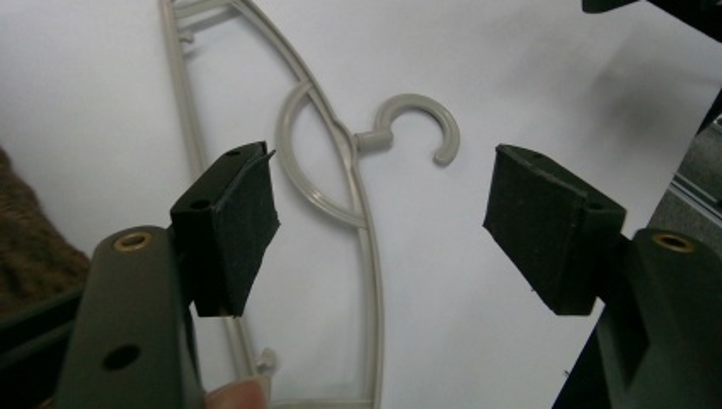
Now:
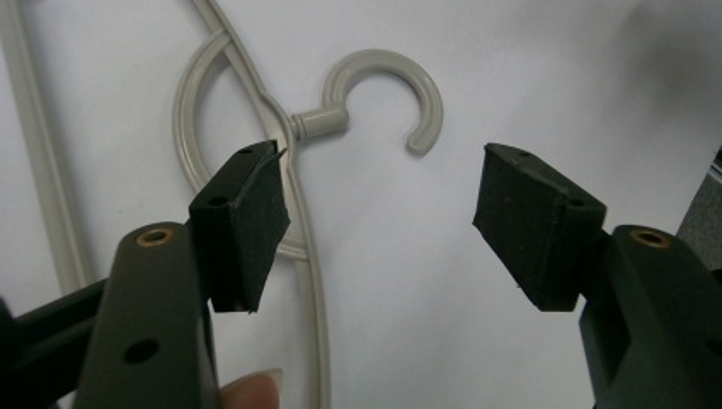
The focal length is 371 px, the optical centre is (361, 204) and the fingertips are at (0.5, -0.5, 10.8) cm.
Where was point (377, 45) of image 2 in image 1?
[412, 90]
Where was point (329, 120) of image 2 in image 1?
[379, 138]
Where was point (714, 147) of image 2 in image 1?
[673, 168]
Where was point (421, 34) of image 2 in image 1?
[443, 84]
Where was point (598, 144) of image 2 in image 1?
[580, 164]
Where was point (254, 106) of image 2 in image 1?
[328, 129]
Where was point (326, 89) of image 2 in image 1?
[376, 118]
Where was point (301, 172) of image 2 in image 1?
[361, 173]
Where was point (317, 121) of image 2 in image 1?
[371, 138]
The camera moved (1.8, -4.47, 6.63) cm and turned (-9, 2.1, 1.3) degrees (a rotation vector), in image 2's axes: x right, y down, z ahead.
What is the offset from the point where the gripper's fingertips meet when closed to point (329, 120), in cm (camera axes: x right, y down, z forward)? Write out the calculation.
In image 1: (379, 138)
Lens distortion: small
Without the rotation = (379, 138) rotated by (9, -2.1, -1.3) degrees = (364, 75)
Disparity in y = 75 − 120 = -45 px
Pixels from centre = 75 − 204 = -129 px
Depth = (focal length × move down − pixels from centre × move ahead) ÷ disparity = (371 × (-4.47) − (-129) × 6.63) ÷ (-45) = (-1658.37 − (-855.27)) ÷ (-45) = -803.1 ÷ (-45) = 17.8 cm
Right of the camera = (x − centre x) × depth ÷ focal length = (329 − 361) × 17.8 ÷ 371 = -1.5 cm
Down from the camera = (y − centre y) × depth ÷ focal length = (120 − 204) × 17.8 ÷ 371 = -4.0 cm
From the fingertips = (right, down, depth) − fingertips = (-1.5, -4.0, 17.8) − (0.5, -0.5, 10.8) = (-2.0, -3.5, 7.0) cm
Would the fingertips close on that exact spot? no
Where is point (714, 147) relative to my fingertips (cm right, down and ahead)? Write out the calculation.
In image 1: (673, 168)
Lens distortion: small
Without the rotation = (673, 168) rotated by (9, -2.1, -1.3) degrees = (658, 103)
Disparity in x = 658 − 714 = -56 px
Pixels from centre = 658 − 361 = 297 px
Depth = (focal length × move right − pixels from centre × move ahead) ÷ disparity = (371 × 1.8 − 297 × 6.63) ÷ (-56) = (667.8 − 1969.11) ÷ (-56) = -1301.31 ÷ (-56) = 23.2 cm
Right of the camera ≈ 22.3 cm
Down from the camera ≈ -3.6 cm
From the fingertips = (right, down, depth) − fingertips = (22.3, -3.6, 23.2) − (0.5, -0.5, 10.8) = (21.8, -3.1, 12.4) cm
Would the fingertips close on that exact spot? no
